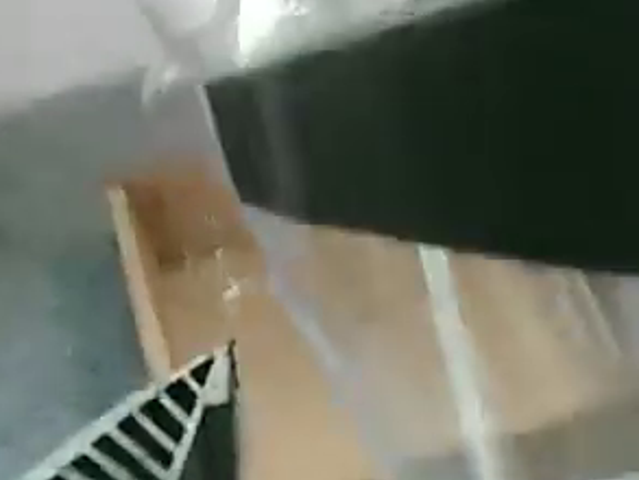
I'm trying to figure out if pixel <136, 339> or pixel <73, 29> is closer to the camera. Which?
pixel <136, 339>
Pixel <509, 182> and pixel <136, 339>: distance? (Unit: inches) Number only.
11.6
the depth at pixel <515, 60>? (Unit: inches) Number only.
2.3
